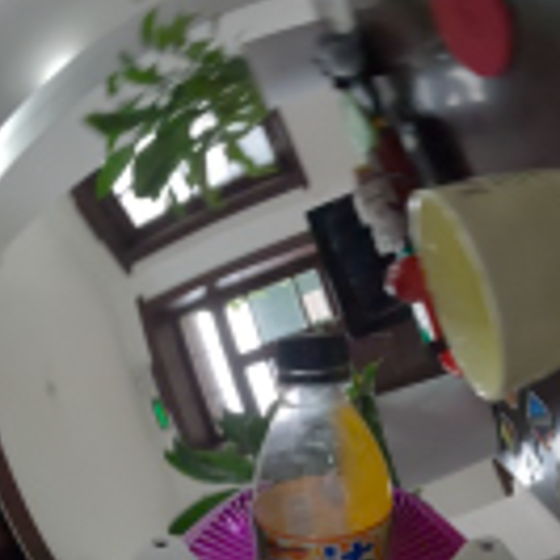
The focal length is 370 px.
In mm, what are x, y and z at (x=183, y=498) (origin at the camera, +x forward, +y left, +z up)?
(3961, 1319, -2697)

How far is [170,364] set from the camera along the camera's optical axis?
4171 mm

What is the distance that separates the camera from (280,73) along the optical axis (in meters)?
0.625

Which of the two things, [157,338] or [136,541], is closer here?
[136,541]

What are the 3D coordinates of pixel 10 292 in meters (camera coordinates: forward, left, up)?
(2.510, 2.335, 0.012)

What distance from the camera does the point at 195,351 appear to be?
4430 mm

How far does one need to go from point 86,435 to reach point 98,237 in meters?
2.258

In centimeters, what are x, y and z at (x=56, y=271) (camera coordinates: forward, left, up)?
(328.2, 230.8, 18.2)

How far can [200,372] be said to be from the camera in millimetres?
4420

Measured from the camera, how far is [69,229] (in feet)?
12.054

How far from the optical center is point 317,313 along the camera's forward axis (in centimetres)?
419.4

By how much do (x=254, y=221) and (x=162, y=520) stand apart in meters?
3.486

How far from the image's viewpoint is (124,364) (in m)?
3.999

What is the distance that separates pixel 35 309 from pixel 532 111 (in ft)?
11.711

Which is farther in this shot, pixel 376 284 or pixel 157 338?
pixel 157 338

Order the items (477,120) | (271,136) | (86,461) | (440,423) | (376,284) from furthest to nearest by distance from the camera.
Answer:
(271,136)
(86,461)
(376,284)
(440,423)
(477,120)

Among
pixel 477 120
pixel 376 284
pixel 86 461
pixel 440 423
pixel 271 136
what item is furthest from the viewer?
pixel 271 136

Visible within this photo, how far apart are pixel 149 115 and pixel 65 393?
3008 mm

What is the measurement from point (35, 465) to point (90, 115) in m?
2.670

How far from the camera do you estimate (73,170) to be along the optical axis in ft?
5.199

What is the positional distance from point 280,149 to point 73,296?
8.555 ft

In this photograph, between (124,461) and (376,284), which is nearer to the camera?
(376,284)

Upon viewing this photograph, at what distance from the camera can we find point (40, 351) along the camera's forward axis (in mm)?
2690
